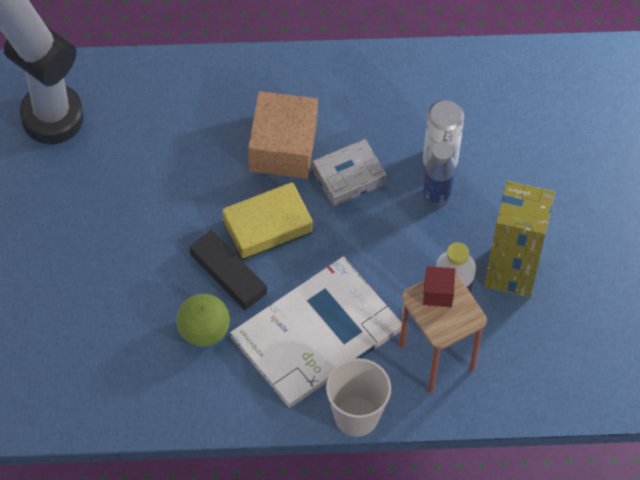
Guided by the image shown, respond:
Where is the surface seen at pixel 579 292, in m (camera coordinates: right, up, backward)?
(0.381, -0.077, -3.020)

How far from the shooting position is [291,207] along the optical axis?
303.9 centimetres

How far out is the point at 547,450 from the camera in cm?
359.5

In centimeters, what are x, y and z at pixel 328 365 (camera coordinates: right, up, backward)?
(1.2, -17.9, -294.1)

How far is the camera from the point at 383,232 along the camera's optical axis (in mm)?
3063

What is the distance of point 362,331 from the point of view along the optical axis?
2968mm

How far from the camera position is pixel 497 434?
291.0cm

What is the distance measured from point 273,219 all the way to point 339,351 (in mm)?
227

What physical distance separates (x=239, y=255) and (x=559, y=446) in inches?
33.35

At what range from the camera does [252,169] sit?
3.104 m

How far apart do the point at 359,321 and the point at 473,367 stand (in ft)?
0.583

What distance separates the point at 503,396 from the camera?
2938mm

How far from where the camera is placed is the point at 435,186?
9.943ft

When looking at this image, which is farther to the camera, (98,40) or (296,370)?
(98,40)

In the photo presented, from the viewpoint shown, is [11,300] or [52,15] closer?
[11,300]

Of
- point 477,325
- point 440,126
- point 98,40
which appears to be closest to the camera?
point 477,325

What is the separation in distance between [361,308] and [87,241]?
0.421 metres
